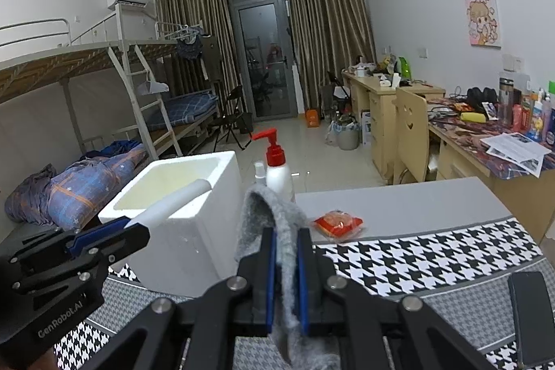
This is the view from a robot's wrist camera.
Need depth of the red snack packet from the camera.
1. 84.8 centimetres
2. 40.9 centimetres
2
With the gripper opened to 13 centimetres, will the red snack packet fit between the fingers?
1. Yes
2. No
1
